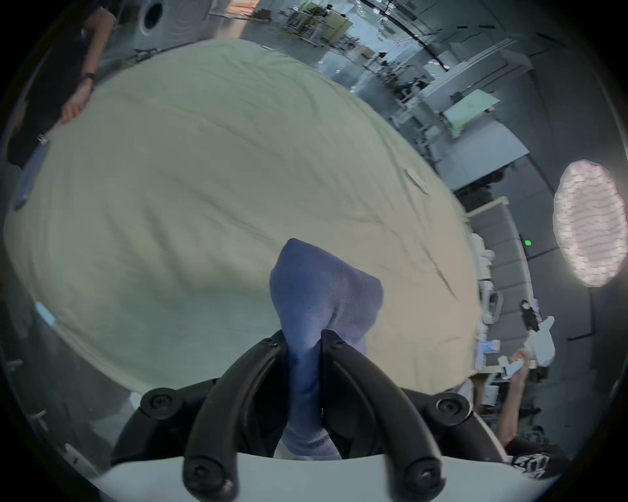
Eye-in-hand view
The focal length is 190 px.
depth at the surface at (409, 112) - 2.751 metres
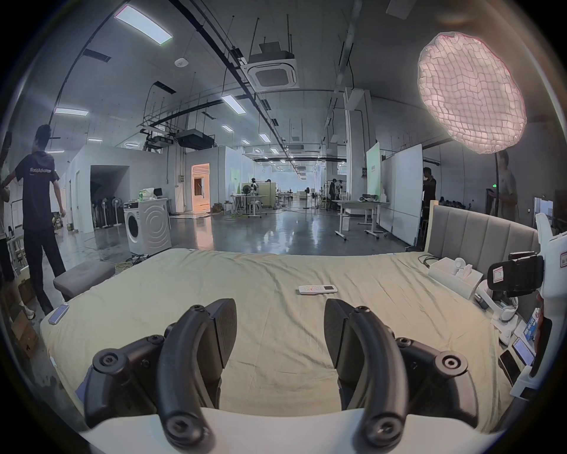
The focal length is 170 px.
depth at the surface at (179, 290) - 0.599 metres
